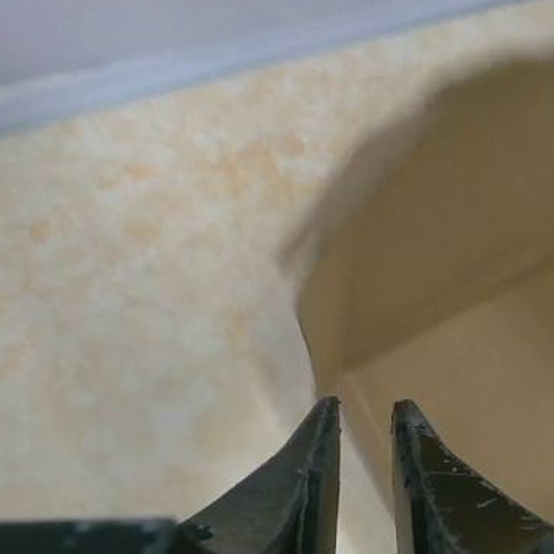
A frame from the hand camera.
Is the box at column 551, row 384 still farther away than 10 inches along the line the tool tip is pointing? no
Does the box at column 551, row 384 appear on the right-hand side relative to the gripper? yes
